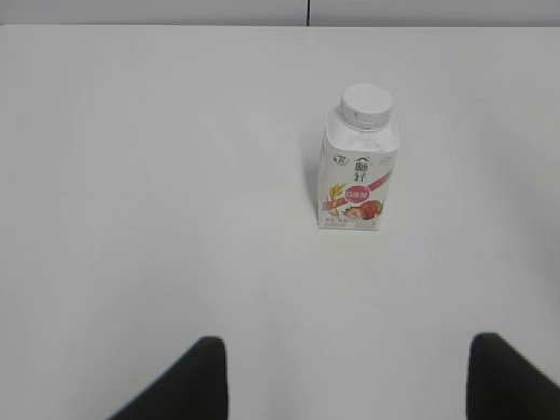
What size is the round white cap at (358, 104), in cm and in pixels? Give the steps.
Real size ≈ 3.7 cm
Edge pixels: (341, 101), (390, 111)
Size in pixels = sqrt((390 - 341)^2 + (111 - 101)^2) = 50 px
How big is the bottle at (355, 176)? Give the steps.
Real size ≈ 12.4 cm
Edge pixels: (348, 229), (368, 84)
Size in pixels = sqrt((368 - 348)^2 + (229 - 84)^2) = 146 px
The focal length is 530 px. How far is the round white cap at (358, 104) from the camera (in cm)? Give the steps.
Depth = focal length * real size / size in pixels = 530 * 3.7 / 50 = 39.2 cm
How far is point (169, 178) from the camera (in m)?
0.491
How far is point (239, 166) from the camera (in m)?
0.510
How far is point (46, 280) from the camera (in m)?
0.407
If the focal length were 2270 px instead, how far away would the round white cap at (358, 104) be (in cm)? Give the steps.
Depth = focal length * real size / size in pixels = 2270 * 3.7 / 50 = 168.0 cm
